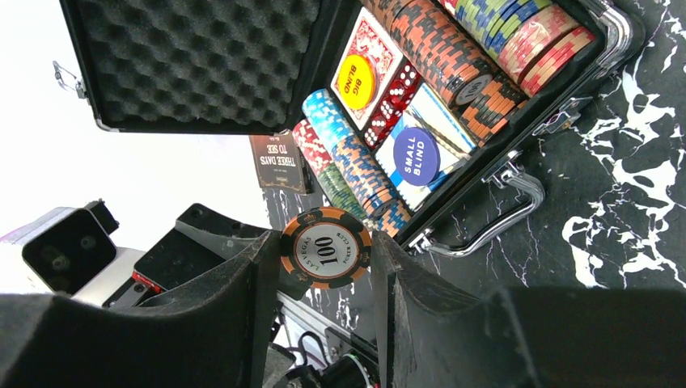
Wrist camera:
Please compare the spot at pixel (445, 138) and the spot at pixel (372, 65) and say which is nearer to the camera. The spot at pixel (445, 138)
Give me the depth of the spot at pixel (163, 154). Give it in m. 0.633m
Camera-to-spot at pixel (595, 213) range (m)? 0.217m
From where the camera stands, is the spot at pixel (544, 67) or the spot at pixel (400, 119) closer? The spot at pixel (544, 67)
I need to know: is the spot at pixel (583, 45) over 0.4m from the camera? No
In the actual world, the spot at pixel (595, 213) is how far from the spot at pixel (163, 154) (m)? 0.646m
How far do you reckon the spot at pixel (372, 65) is from the spot at pixel (400, 119) (m)? 0.056m
